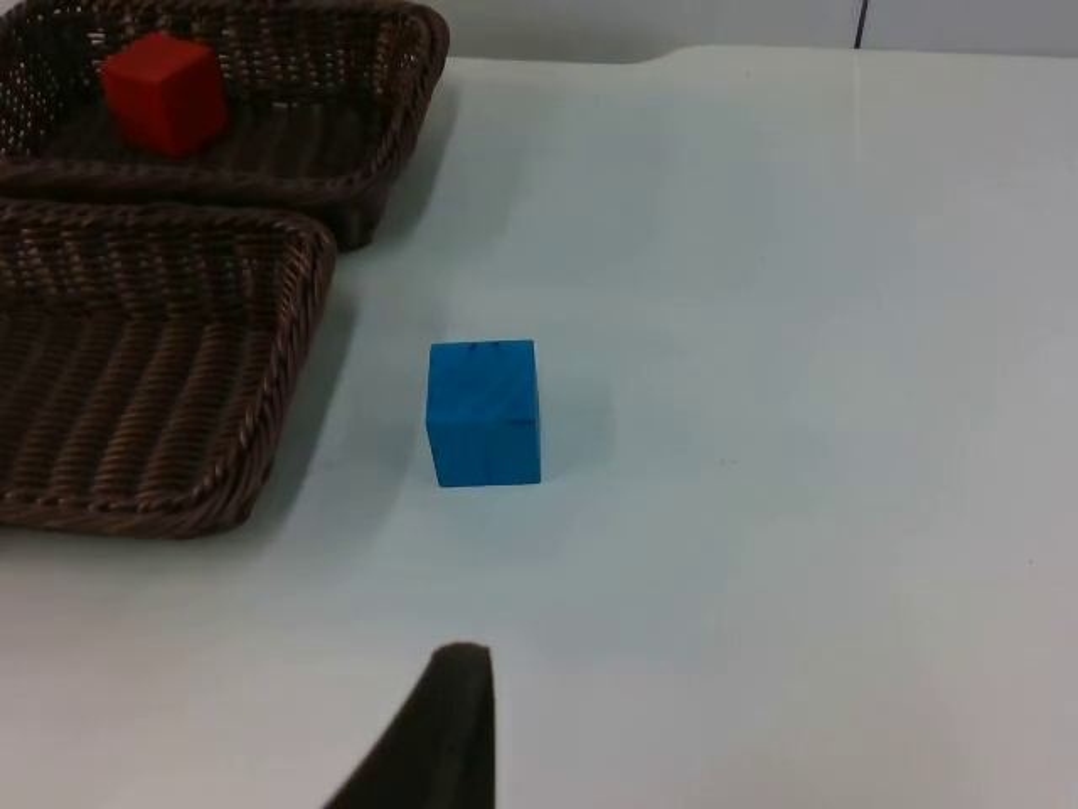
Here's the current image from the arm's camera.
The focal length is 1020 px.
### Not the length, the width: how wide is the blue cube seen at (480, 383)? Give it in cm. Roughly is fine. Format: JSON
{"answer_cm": 5}

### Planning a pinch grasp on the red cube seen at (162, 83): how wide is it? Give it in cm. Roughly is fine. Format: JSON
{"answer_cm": 7}

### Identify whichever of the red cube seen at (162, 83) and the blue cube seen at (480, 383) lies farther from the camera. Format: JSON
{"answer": "red cube"}

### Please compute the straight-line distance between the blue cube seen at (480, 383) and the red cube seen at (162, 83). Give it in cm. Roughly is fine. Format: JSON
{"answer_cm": 30}

